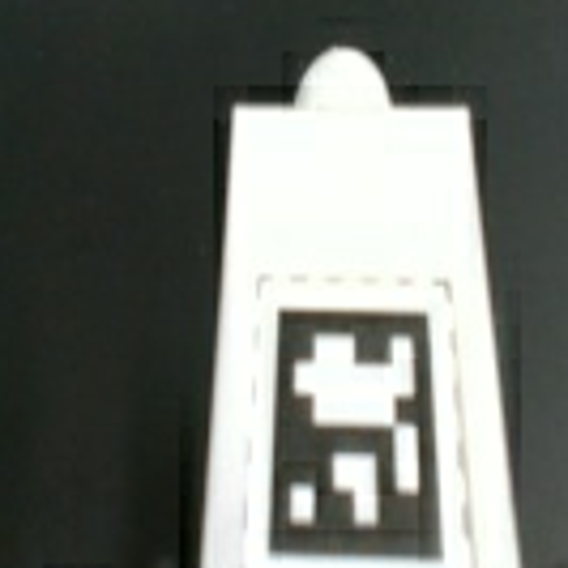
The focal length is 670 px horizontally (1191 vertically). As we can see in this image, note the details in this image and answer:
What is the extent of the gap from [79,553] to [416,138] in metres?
0.067

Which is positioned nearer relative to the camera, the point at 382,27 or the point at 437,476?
the point at 437,476

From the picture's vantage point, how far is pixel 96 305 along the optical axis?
134 millimetres

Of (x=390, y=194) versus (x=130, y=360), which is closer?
(x=390, y=194)

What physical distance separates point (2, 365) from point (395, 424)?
8.2cm

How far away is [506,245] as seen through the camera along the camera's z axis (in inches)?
5.34

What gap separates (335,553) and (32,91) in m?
0.111

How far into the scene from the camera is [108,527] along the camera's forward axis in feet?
0.381

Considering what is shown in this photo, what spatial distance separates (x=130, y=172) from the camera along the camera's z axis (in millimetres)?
147

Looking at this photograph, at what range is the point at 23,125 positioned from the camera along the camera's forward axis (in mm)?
153

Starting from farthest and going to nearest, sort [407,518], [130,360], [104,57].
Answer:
[104,57]
[130,360]
[407,518]

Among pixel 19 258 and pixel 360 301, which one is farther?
pixel 19 258

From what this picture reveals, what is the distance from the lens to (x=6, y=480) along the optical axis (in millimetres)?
120

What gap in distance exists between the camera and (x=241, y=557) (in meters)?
0.076

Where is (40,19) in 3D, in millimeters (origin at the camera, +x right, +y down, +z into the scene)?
(-58, -36, 167)

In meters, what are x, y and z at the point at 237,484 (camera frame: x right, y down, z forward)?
(-0.005, 0.013, 0.079)

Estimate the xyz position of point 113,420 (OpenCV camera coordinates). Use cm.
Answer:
(-3.1, 1.4, 12.4)

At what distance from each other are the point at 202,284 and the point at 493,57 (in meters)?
0.075

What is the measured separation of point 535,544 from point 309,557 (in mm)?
54

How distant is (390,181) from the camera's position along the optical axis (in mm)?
96

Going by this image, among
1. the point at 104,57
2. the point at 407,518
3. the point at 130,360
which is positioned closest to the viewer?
the point at 407,518

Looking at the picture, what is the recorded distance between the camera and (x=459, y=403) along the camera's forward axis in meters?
0.082

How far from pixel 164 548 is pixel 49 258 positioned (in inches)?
1.81
